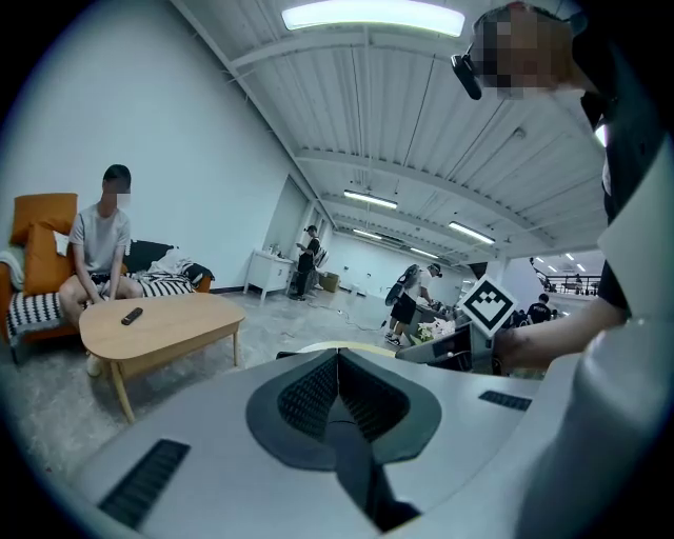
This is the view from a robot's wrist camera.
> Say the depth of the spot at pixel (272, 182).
8.5 feet
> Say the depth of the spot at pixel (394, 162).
7.4 feet
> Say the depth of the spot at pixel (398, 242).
15.5 feet
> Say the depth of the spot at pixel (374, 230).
15.8 feet
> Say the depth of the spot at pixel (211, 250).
6.1 feet
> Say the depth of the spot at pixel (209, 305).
3.0 feet
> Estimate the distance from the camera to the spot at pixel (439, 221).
12.0 feet
